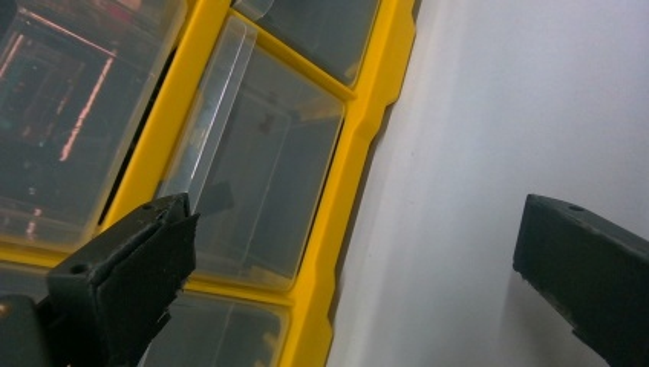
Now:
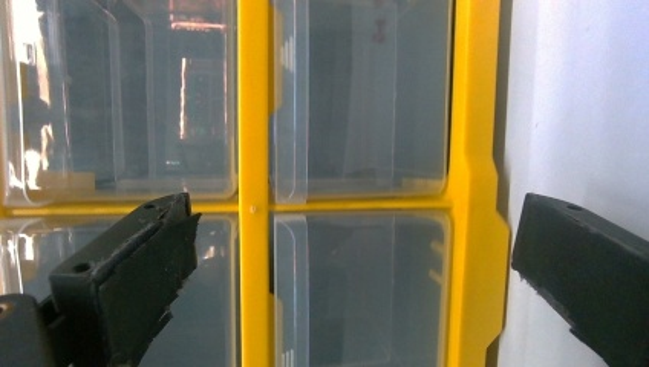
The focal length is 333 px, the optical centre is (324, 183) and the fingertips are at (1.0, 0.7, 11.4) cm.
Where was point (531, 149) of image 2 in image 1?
[363, 272]
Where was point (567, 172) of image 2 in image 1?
[389, 295]
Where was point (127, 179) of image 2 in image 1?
out of view
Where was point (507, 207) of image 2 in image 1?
[334, 316]
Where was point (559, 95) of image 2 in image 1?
[388, 239]
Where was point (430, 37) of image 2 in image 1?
[312, 155]
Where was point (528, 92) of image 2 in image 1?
[370, 229]
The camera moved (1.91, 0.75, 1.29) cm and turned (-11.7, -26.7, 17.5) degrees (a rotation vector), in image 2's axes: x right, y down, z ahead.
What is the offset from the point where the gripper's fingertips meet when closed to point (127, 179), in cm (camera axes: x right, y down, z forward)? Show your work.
Same point in image 1: out of view, so can't triangulate
Depth: about 13.2 cm
Right of the camera = (x - centre x) * depth / focal length = (127 - 324) * 13.2 / 333 = -7.8 cm
Down from the camera = (y - centre y) * depth / focal length = (179 - 183) * 13.2 / 333 = -0.2 cm
Offset = (right, down, depth) - fingertips = (-7.8, -0.2, 13.2) - (1.0, 0.7, 11.4) = (-8.8, -0.9, 1.8) cm
Between the fingers? no
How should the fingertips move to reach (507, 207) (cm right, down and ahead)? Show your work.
Same point in image 1: (334, 316)
Lens distortion: small
Corrected for the turn = (334, 316) rotated by (11.7, 26.7, -17.5) degrees = (532, 221)
Parallax in x = 532 - 507 = 25 px
Pixels from centre = 532 - 324 = 208 px
Depth = (focal length * move right - pixels from centre * move ahead) / parallax = (333 * 1.91 - 208 * 1.29) / 25 = (636.03 - 268.32) / 25 = 367.71 / 25 = 14.7 cm
Right of the camera = (x - centre x) * depth / focal length = (507 - 324) * 14.7 / 333 = 8.1 cm
Down from the camera = (y - centre y) * depth / focal length = (207 - 183) * 14.7 / 333 = 1.1 cm
Offset = (right, down, depth) - fingertips = (8.1, 1.1, 14.7) - (1.0, 0.7, 11.4) = (7.1, 0.4, 3.3) cm
Between the fingers? no
